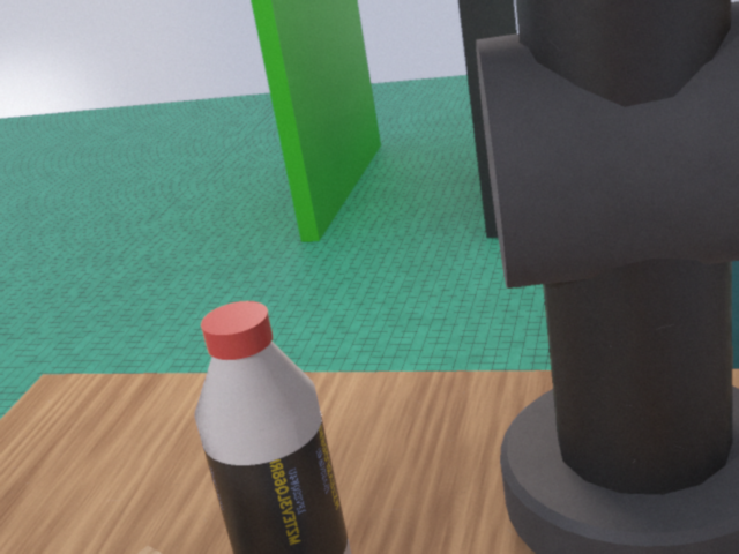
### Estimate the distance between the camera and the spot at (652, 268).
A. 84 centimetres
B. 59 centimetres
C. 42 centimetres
C

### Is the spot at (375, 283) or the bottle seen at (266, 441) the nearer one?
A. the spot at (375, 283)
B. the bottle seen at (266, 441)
B

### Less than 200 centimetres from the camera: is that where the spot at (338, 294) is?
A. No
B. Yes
A

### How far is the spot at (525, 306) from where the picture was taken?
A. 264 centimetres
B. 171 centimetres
A

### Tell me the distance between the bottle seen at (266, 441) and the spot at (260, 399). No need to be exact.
2 centimetres

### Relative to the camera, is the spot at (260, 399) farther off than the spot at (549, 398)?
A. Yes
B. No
B

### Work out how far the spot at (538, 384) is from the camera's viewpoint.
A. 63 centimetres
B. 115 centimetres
A

